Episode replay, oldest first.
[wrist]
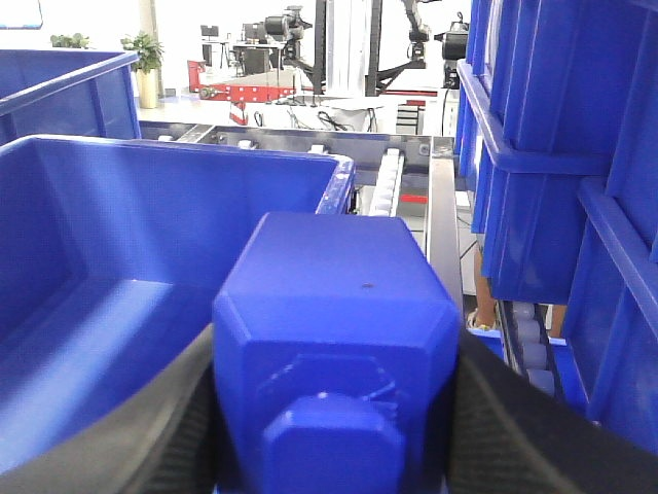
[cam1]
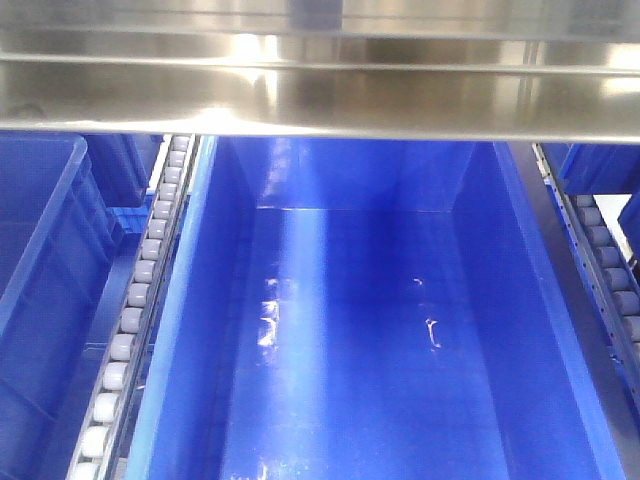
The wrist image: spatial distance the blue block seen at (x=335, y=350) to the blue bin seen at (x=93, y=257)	0.58m
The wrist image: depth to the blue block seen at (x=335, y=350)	0.08m
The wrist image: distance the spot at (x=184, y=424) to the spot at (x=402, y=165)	0.89m
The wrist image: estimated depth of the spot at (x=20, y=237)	0.52m
